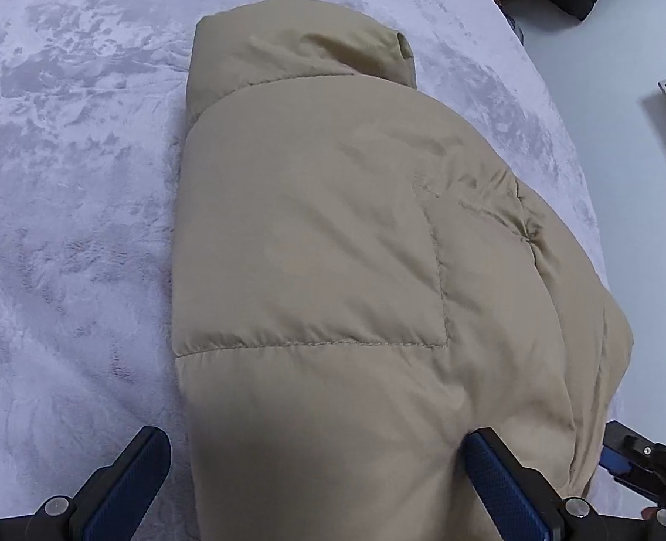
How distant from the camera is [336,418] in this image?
0.095m

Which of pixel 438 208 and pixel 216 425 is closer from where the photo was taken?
pixel 216 425

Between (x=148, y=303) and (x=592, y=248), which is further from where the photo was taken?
(x=592, y=248)

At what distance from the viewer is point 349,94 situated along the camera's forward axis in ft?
0.456

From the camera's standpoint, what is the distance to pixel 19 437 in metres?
0.113

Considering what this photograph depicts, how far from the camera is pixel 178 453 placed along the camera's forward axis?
15.2cm

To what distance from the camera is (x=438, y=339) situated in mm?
112

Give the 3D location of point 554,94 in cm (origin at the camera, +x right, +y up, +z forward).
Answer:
(101.6, 85.8, 130.9)

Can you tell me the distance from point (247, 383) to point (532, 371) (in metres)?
0.105

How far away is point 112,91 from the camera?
0.191 m

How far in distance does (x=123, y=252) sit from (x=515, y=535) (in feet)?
0.660

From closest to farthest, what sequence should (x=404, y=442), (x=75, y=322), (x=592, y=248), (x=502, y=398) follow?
(x=404, y=442), (x=502, y=398), (x=75, y=322), (x=592, y=248)

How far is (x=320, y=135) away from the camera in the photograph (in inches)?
5.01

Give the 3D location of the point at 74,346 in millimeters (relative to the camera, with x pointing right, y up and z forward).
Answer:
(-126, -33, 142)

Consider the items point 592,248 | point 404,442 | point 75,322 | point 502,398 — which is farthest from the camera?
point 592,248

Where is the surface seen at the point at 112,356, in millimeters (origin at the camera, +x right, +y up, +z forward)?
(-108, -39, 150)

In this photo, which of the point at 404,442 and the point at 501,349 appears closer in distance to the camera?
the point at 404,442

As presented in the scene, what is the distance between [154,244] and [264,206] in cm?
9.3

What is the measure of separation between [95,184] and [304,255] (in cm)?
14.5

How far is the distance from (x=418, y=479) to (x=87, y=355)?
157 millimetres

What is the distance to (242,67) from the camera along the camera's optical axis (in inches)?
5.79

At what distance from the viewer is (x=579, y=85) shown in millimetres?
1176

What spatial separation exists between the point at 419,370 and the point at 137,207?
165 millimetres
